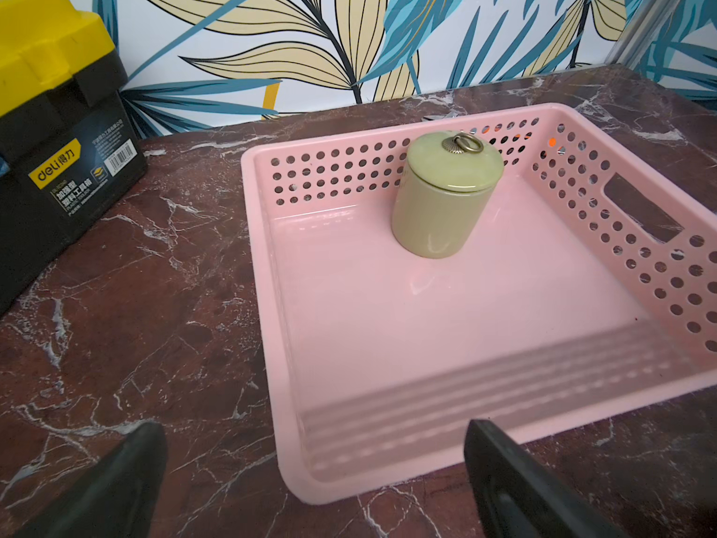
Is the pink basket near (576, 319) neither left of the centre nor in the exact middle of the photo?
Yes
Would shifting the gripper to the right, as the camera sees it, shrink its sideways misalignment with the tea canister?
Yes
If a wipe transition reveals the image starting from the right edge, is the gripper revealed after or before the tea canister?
After
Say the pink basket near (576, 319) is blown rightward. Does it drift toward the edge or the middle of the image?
The edge
